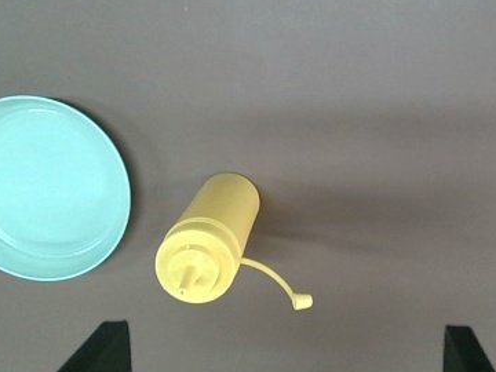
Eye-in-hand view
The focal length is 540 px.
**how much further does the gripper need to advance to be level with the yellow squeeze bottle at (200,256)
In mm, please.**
233 millimeters.

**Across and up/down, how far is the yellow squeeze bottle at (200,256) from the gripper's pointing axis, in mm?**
82 millimeters to the left, 53 millimeters down.

